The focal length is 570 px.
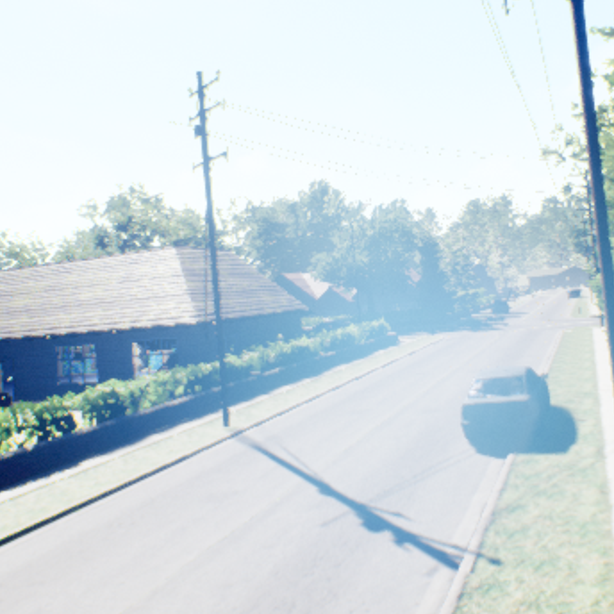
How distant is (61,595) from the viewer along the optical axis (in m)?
9.50

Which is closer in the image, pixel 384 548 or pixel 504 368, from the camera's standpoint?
pixel 384 548

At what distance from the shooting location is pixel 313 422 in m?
19.4

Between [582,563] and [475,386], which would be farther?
[475,386]

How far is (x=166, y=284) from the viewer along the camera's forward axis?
31.5 meters

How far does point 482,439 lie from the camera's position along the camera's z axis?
48.4 feet

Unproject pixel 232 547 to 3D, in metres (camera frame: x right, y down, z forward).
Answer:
(-1.16, 4.03, 10.30)

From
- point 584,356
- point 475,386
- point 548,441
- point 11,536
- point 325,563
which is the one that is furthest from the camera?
point 584,356

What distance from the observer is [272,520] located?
11258 mm

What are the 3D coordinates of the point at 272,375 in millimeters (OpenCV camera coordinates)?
(-1437, 3157, 27698)

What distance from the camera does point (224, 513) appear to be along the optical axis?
12.0 meters

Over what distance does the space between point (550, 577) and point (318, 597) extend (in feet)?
10.3

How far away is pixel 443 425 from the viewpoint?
54.9 feet

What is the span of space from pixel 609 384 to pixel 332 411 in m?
9.83

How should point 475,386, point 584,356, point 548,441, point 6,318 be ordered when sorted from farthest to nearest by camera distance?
point 6,318 → point 584,356 → point 475,386 → point 548,441

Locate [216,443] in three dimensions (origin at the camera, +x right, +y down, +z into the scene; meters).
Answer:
(-2.54, 4.02, 17.98)

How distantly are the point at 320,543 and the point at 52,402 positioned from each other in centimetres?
1105

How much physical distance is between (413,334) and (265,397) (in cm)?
2803

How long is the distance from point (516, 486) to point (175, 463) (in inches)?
366

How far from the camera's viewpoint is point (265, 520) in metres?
11.3

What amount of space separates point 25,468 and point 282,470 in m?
7.10

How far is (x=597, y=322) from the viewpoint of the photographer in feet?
144

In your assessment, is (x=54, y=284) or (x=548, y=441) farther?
(x=54, y=284)
